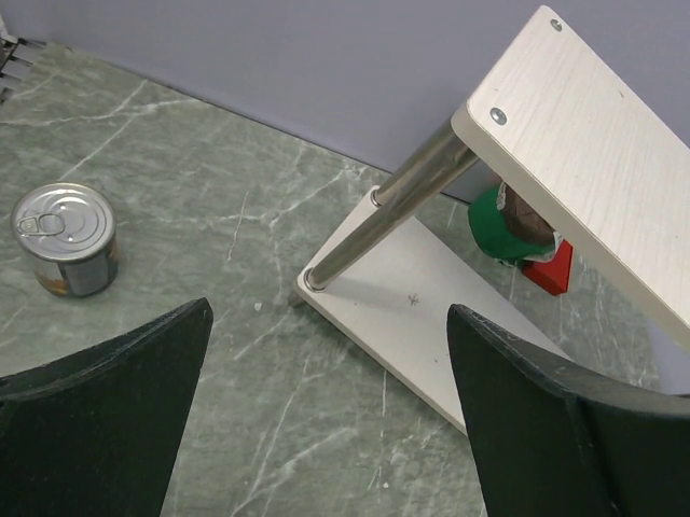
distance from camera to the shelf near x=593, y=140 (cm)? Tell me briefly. The camera is separated from the shelf near x=593, y=140 by 29.0 centimeters.
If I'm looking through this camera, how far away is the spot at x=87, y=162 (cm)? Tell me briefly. The z-distance from the camera to the spot at x=87, y=162 is 48.4 centimeters.
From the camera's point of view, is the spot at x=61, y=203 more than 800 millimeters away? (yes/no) no
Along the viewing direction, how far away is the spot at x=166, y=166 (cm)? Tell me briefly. The spot at x=166, y=166 sits 52.4 centimeters from the camera.
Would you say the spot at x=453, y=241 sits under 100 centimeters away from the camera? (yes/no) yes
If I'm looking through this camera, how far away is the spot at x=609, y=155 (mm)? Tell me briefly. The spot at x=609, y=155 appears at a camera distance of 292 millimeters.
